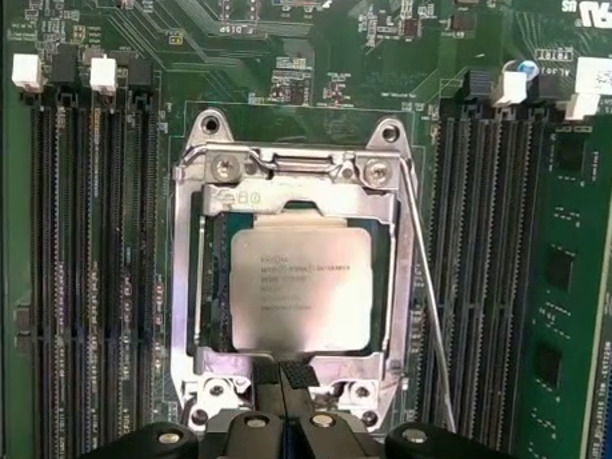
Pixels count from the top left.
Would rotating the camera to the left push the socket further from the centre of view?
No

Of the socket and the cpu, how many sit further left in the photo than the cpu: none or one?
One

